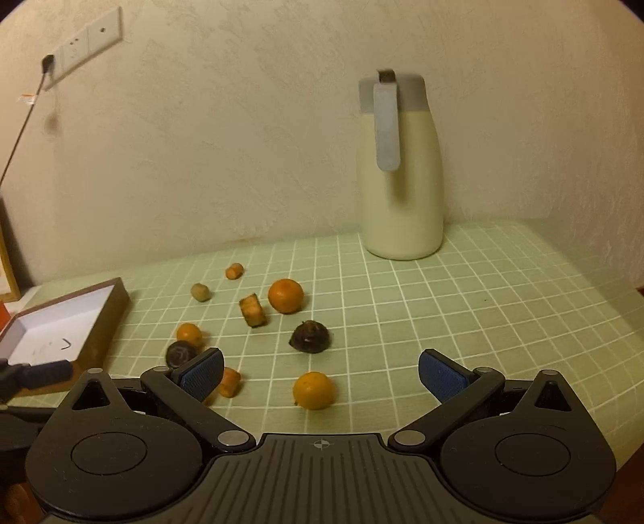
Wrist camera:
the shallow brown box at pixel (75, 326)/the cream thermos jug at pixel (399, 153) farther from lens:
The shallow brown box
